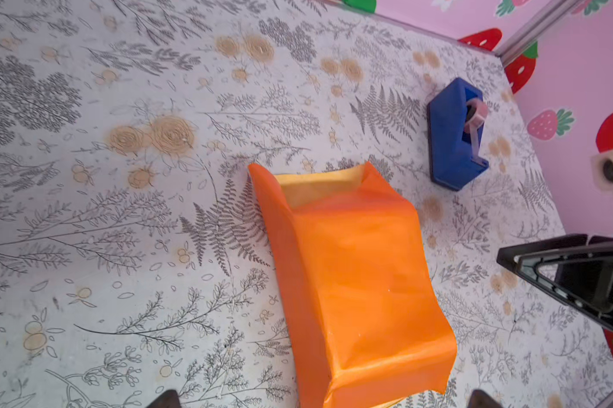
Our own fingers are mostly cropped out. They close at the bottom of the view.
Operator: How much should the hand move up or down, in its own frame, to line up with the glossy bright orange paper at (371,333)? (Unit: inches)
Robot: Go 3.8in down.
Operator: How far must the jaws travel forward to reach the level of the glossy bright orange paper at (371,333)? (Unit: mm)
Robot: Close to 133mm.
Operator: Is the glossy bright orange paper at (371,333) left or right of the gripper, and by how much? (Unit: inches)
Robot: Close to 1.7in to the right.
